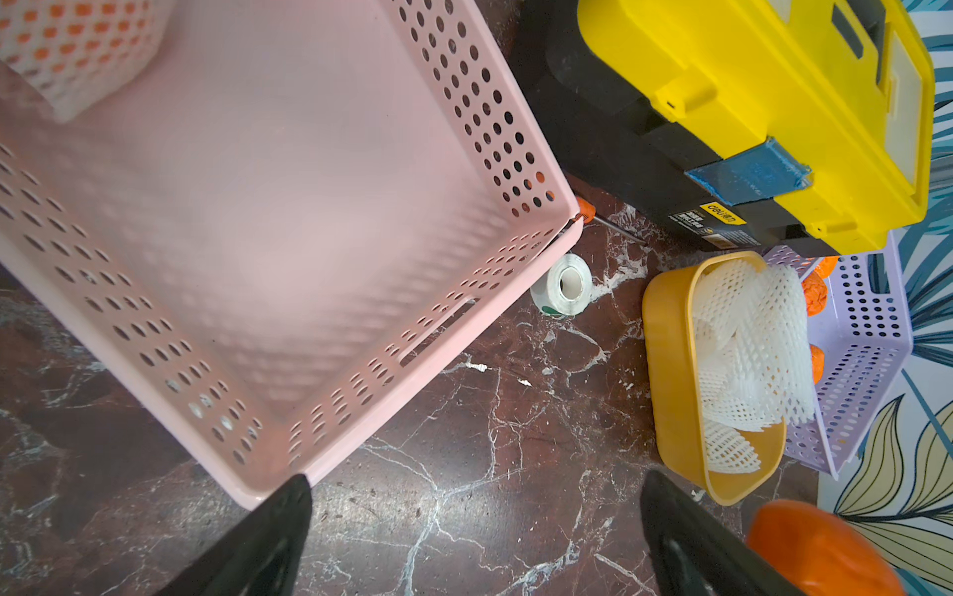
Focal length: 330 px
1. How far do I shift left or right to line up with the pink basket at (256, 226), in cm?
left 14.8cm
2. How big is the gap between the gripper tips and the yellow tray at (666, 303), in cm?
32.7cm
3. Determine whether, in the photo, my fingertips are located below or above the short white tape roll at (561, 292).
below
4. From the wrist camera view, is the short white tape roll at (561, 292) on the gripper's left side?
no
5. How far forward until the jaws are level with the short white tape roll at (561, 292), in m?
0.211m
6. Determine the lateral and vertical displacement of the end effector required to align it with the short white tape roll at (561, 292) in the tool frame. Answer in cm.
right 7.8cm and down 4.6cm
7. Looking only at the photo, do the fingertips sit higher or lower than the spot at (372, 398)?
lower
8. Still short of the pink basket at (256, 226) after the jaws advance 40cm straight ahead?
no
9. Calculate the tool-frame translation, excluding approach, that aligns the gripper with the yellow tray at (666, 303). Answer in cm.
right 20.1cm and down 7.5cm
